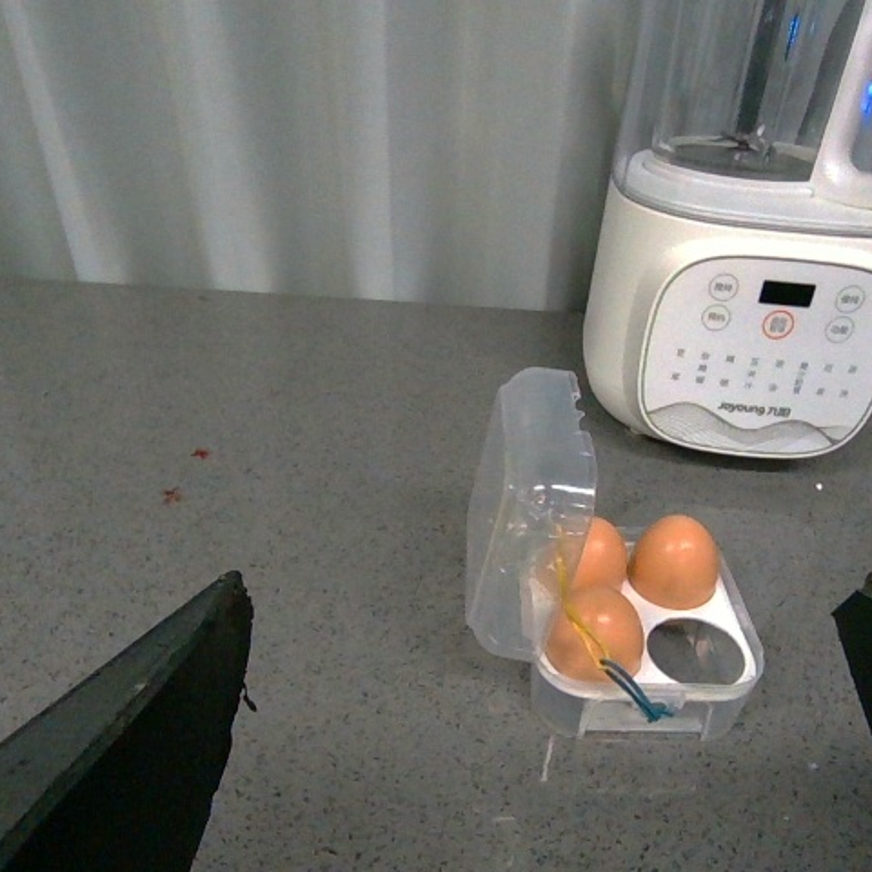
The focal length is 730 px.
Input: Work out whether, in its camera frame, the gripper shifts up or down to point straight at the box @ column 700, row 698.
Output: Nudge it down.
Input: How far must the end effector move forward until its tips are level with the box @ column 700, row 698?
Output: I'd say 13.2 cm.
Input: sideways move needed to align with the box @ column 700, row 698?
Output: Should be 8.3 cm to the right.
